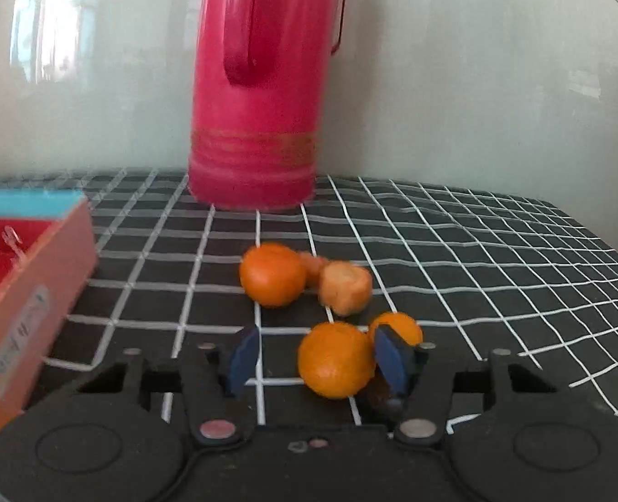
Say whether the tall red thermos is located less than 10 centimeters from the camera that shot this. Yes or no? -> No.
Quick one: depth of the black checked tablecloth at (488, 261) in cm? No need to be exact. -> 30
